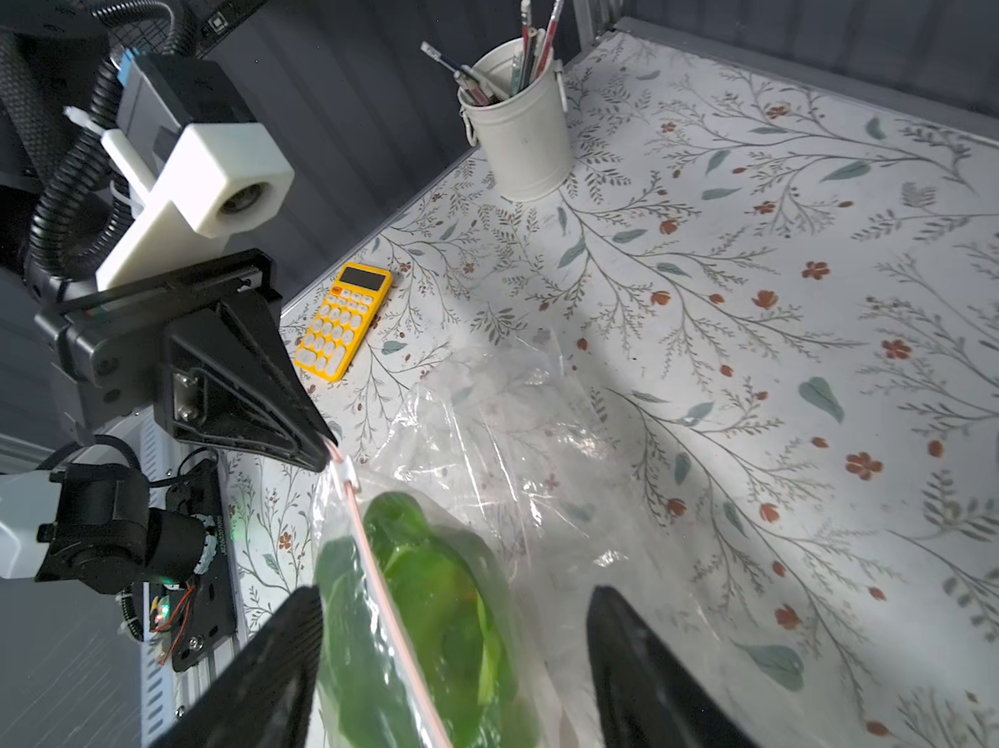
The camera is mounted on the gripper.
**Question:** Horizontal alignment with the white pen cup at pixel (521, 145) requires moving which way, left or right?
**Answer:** right

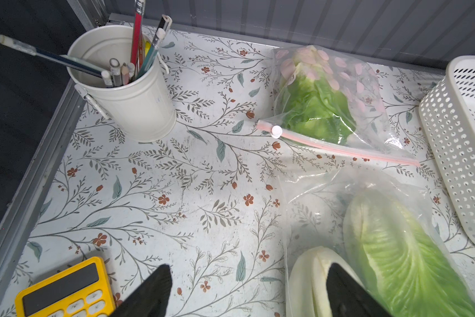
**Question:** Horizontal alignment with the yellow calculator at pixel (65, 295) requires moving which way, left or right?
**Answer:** left

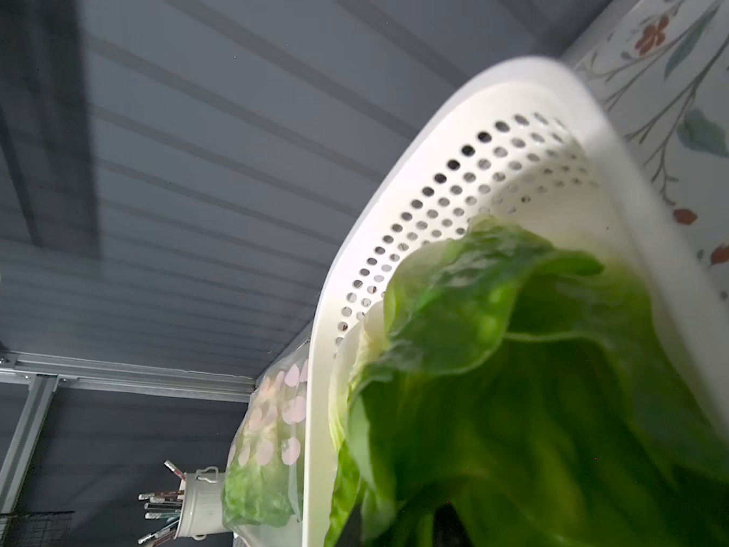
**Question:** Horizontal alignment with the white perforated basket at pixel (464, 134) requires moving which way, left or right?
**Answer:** right

